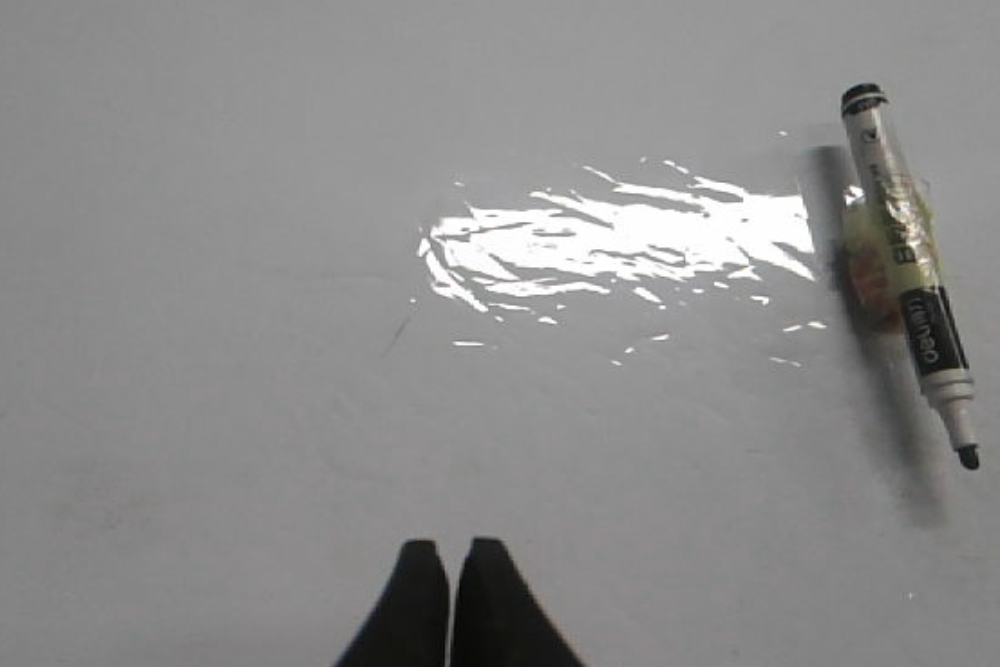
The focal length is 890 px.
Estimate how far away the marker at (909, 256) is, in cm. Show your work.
Real size ≈ 13.3 cm
Endpoints: (864, 83), (966, 468)
Apparent size = √((966 - 864)² + (468 - 83)²) = 398 px
Distance from the camera = focal length · real size / apparent size = 890 · 13.3 / 398 = 29.7 cm
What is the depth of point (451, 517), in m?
0.272
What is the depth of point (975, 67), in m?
0.346
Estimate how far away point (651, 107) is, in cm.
33.2
